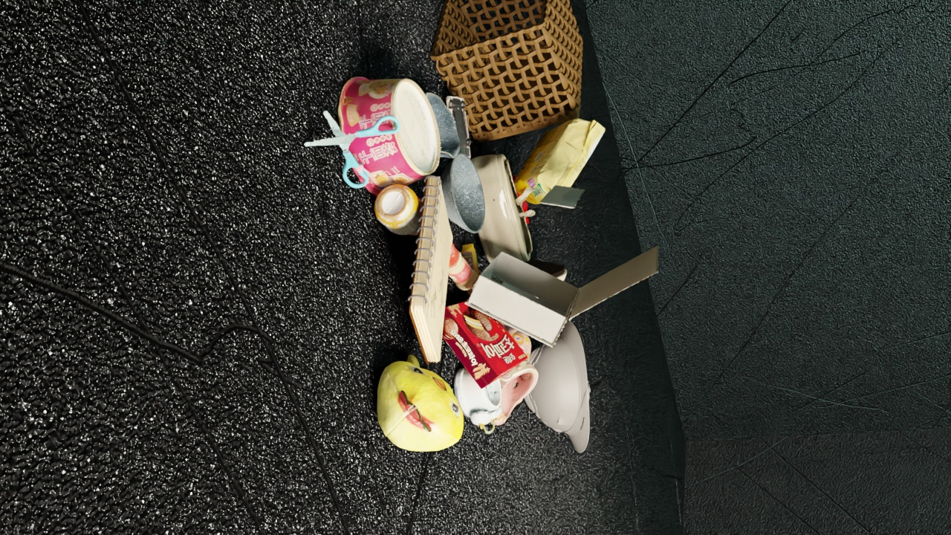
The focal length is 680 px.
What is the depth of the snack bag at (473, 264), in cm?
122.0
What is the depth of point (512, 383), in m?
1.213
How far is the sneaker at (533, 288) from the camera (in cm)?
141.7
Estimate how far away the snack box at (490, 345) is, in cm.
112.0
